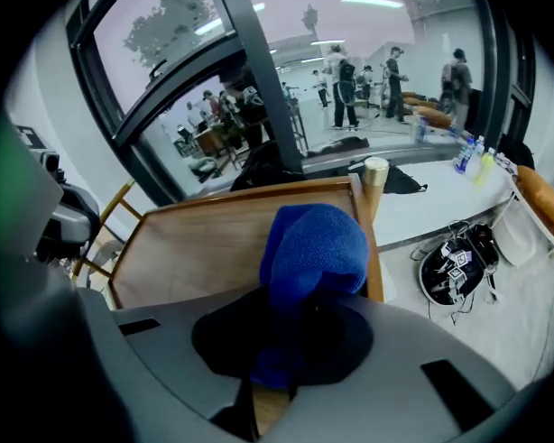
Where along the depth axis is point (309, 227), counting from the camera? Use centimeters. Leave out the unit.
9.2
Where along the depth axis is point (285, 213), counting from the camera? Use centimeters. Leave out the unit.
11.5
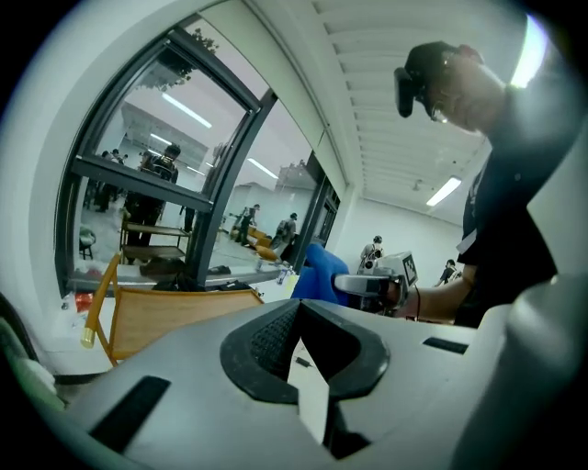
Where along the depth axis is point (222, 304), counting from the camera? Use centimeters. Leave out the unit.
55.5
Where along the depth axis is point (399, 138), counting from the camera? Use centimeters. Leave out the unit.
155.9
